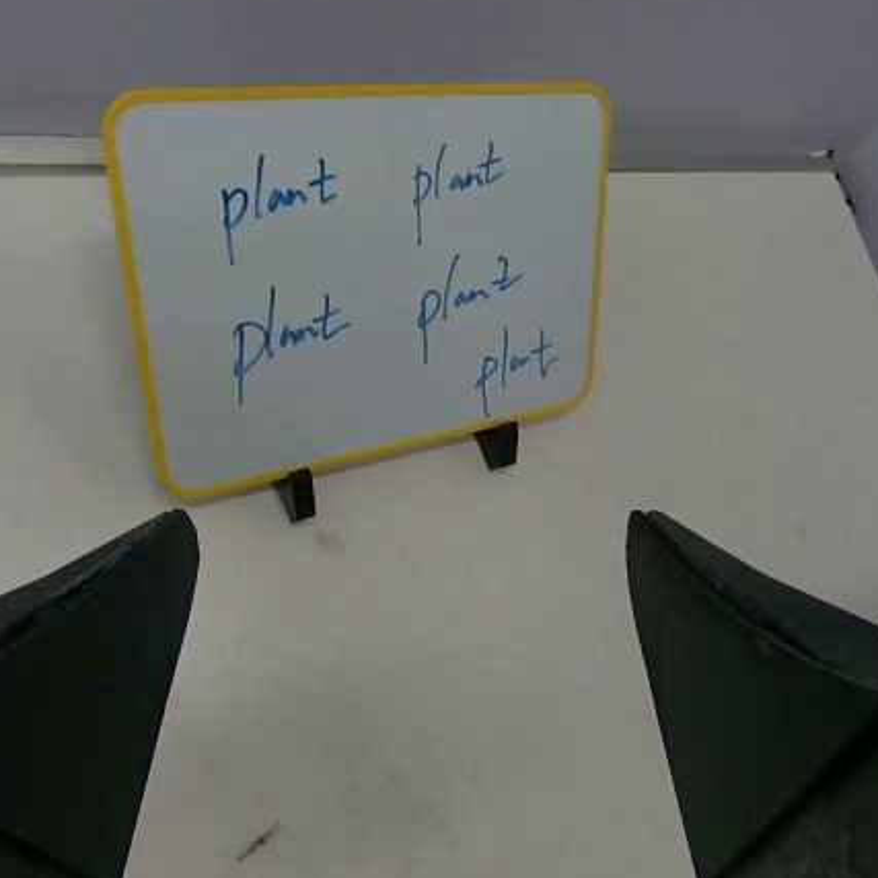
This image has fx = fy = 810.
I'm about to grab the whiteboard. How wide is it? Approx. 208 mm
